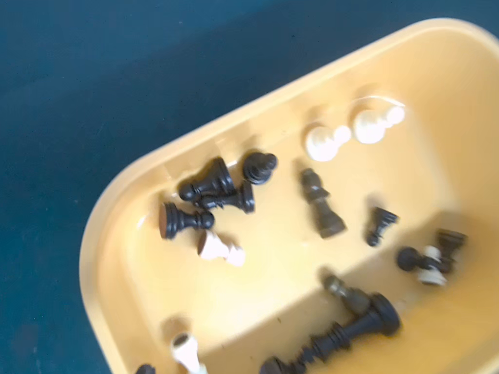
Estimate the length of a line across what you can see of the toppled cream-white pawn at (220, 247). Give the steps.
Real span ≈ 3.0 cm
Opposite edges: (199, 243), (245, 253)
Apparent span = √((245 − 199)² + (253 − 243)²) = 47 px
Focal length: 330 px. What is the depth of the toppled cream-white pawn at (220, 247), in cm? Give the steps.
Distance from the camera = focal length × real span / apparent span = 330 × 3.0 / 47 = 21.1 cm
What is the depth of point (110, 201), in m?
0.139
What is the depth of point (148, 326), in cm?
19.5
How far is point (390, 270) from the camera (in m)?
0.222
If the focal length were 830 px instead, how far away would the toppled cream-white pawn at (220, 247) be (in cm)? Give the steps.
Distance from the camera = focal length × real span / apparent span = 830 × 3.0 / 47 = 53.0 cm
